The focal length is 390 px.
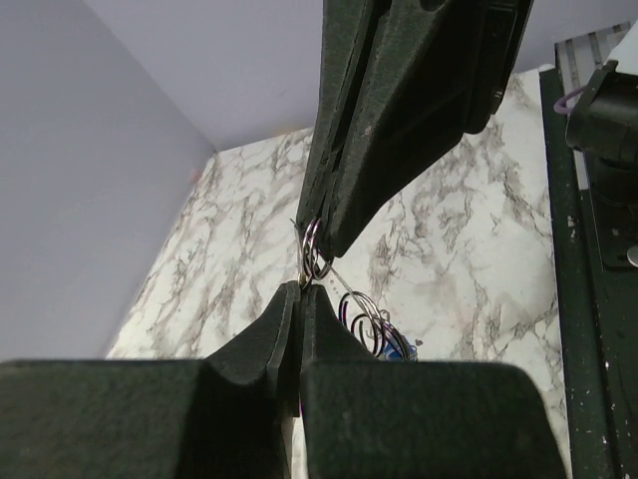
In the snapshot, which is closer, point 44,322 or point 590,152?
point 590,152

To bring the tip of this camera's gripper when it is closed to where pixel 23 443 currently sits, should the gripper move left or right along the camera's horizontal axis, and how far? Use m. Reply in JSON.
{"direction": "left", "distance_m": 0.016}

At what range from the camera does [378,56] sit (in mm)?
115

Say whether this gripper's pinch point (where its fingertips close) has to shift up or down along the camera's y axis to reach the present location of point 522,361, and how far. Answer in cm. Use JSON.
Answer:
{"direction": "down", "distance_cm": 9.6}

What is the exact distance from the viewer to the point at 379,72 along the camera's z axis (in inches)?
4.55

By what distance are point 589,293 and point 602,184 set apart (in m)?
0.117

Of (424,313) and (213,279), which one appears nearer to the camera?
(424,313)

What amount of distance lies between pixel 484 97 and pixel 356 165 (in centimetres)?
6.3

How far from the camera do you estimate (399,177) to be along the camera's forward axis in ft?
0.483

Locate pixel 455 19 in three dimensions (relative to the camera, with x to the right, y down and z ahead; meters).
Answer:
(0.042, -0.071, 0.122)

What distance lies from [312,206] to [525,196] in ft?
1.436

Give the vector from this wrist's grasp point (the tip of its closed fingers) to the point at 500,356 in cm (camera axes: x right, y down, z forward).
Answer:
(18.6, 9.4, 24.1)

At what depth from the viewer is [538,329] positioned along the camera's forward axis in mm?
388

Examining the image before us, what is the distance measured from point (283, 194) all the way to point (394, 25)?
61.8 cm

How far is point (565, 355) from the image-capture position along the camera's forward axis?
376 mm

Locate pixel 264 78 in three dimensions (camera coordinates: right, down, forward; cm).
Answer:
(-11.5, -33.1, 77.7)

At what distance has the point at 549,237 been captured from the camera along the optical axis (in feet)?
1.434

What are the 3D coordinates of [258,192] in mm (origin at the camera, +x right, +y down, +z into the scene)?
(-124, -102, 763)

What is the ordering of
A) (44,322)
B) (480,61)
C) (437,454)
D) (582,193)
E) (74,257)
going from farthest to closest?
(74,257)
(44,322)
(582,193)
(480,61)
(437,454)

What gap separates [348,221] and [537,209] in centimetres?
41.6

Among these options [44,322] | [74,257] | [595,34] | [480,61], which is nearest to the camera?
[480,61]

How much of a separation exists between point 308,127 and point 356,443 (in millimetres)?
871

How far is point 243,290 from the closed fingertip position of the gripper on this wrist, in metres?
0.492

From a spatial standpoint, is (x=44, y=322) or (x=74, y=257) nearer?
(x=44, y=322)

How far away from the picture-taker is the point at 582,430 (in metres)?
0.330

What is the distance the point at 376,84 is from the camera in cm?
11.7

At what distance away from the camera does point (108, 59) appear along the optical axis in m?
0.749
